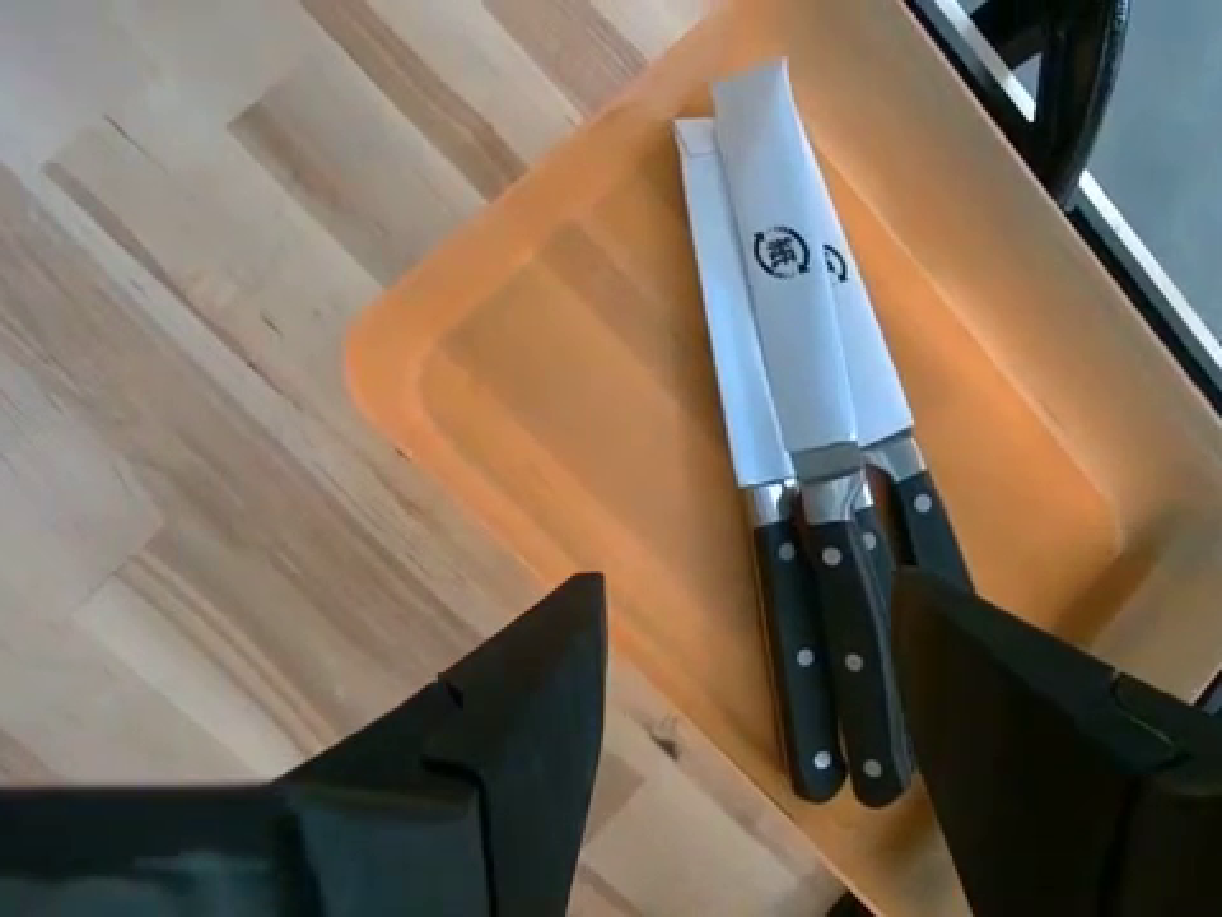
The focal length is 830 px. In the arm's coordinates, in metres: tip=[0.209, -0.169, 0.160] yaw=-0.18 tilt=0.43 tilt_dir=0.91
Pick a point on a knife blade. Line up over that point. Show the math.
Knife blade: at (800, 281)
Spot straight below the gripper: (608, 520)
Error right in the picture ≈ 0.059 m
Error up in the picture ≈ 0.079 m
Picture right, in the arm's axes = (cos(yaw), sin(yaw)) = (cos(-0.18), sin(-0.18)) = (0.984, -0.179)
Picture up, in the arm's axes = (-sin(yaw), cos(yaw)) = (0.179, 0.984)
Move = error right · picture right + error up · picture up = 0.059 · (0.984, -0.179) + 0.079 · (0.179, 0.984) = (0.072, 0.067) m
New position = tip + move = (0.209, -0.169) + (0.072, 0.067) = (0.281, -0.102) m
Distance to move = √(0.072² + 0.067²) = 0.098 m
Lined up before moving (within 0.02 m)? 0.098 ≥ 0.02, so no
